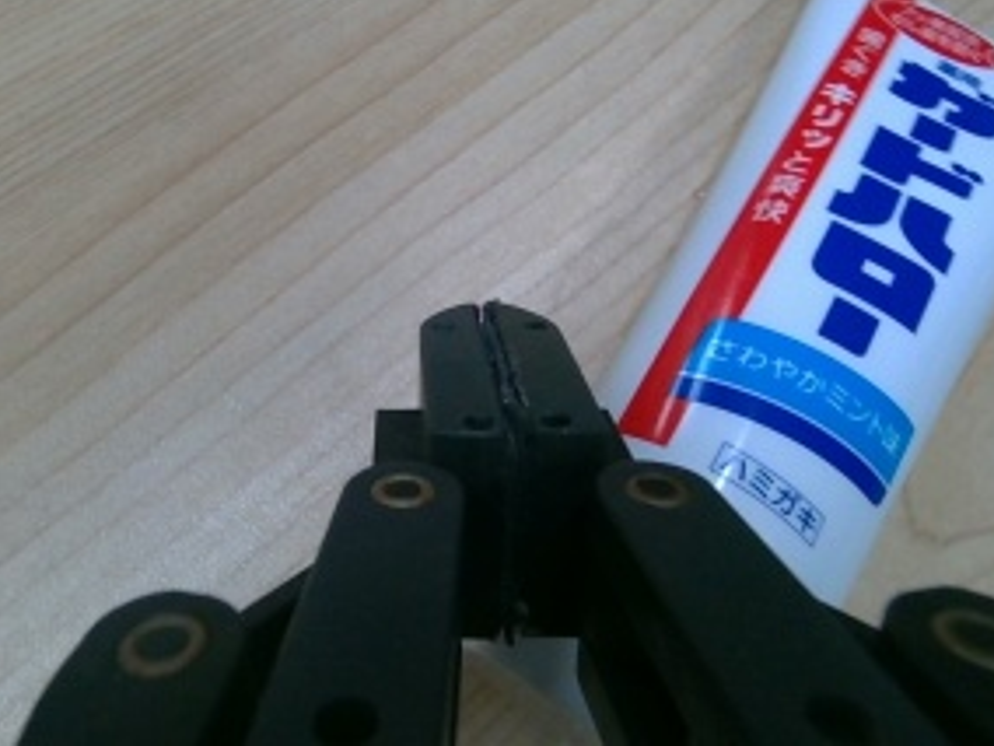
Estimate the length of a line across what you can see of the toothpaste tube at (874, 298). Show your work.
Physical size ≈ 4.9 cm
Endpoints: (707, 205), (970, 351)
Size in pixels = √((970 - 707)² + (351 - 205)²) = 301 px
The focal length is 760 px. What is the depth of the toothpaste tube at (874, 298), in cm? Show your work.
Depth = focal length · physical size / size in pixels = 760 · 4.9 / 301 = 12.4 cm
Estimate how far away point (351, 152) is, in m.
0.147
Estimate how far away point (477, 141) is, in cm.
14.8
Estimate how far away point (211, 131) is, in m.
0.148
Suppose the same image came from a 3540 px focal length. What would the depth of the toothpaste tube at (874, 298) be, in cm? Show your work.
Depth = focal length · physical size / size in pixels = 3540 · 4.9 / 301 = 57.6 cm
